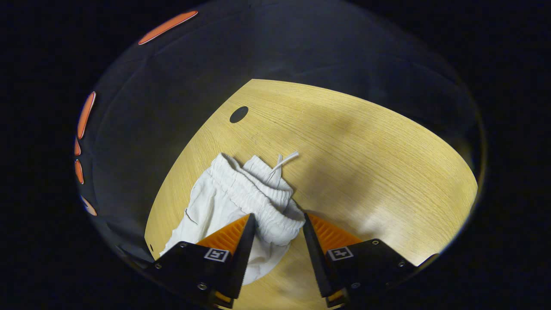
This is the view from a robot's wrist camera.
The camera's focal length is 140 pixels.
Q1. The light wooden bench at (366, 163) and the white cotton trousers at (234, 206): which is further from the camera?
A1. The white cotton trousers.

